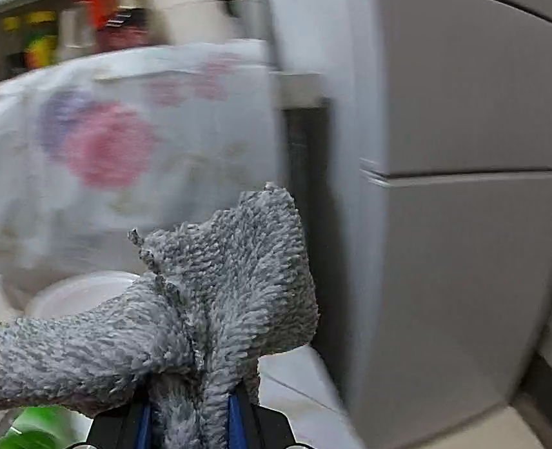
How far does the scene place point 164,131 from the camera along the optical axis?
45.1 cm

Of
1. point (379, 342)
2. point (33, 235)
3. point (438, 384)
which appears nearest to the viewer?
point (33, 235)

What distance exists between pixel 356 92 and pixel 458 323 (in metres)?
0.421

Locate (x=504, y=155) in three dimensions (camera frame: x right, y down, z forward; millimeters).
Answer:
(366, -119, 550)

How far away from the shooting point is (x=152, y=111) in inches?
17.65

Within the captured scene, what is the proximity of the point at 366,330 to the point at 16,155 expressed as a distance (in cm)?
55.0

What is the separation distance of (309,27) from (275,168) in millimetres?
301

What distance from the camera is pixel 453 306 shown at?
618 millimetres

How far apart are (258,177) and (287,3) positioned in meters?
0.404

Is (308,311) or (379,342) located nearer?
(308,311)

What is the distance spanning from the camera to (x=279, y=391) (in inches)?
14.04

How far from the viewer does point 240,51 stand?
0.471 metres

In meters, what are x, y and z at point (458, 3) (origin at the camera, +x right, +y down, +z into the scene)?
(0.264, -0.303, 0.442)

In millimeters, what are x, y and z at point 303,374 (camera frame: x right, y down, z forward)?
(32, 148, 381)

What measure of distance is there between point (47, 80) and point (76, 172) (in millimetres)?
135

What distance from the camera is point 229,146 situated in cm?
46.1

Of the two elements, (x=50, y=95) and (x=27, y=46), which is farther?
(x=27, y=46)

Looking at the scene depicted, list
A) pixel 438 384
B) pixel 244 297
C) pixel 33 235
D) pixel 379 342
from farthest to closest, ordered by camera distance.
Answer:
pixel 438 384 → pixel 379 342 → pixel 33 235 → pixel 244 297

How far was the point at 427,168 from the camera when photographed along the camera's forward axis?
0.512m

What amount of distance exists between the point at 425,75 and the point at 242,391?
1.580ft

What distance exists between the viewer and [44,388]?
82mm

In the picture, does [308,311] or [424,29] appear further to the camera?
[424,29]

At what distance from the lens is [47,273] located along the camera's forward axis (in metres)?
0.441
